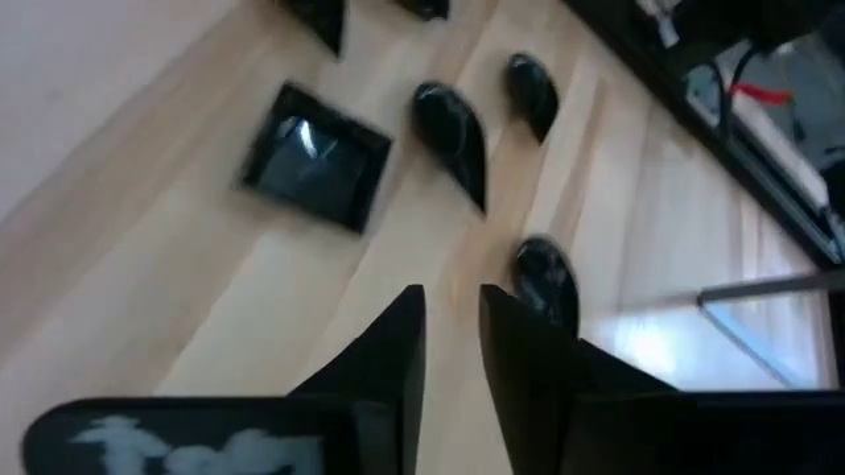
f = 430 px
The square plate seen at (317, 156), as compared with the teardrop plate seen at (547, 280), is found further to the left in the image.
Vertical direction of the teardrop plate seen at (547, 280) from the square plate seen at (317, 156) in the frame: down
